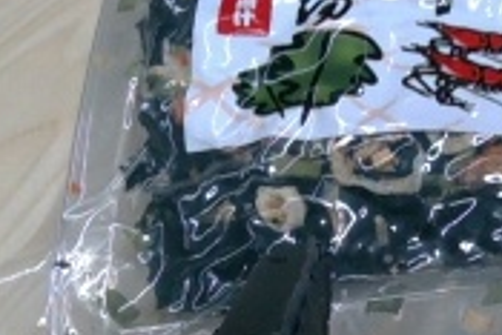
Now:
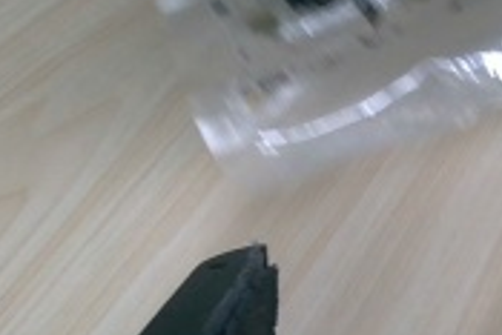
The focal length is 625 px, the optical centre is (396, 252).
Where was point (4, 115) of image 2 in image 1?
[34, 40]
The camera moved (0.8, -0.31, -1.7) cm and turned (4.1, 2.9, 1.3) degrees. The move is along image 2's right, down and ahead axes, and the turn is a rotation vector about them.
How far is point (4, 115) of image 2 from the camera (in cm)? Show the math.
In image 1: (34, 40)
Lens distortion: small
Without the rotation = (34, 40) rotated by (-4.1, -2.9, -1.3) degrees = (-6, 92)
Disparity in y = 92 - 115 = -23 px
Pixels from centre = 92 - 252 = -160 px
Depth = (focal length × move down - pixels from centre × move ahead) / disparity = (625 × (-0.31) - (-160) × (-1.7)) / (-23) = (-193.75 - 272) / (-23) = -465.75 / (-23) = 20.2 cm
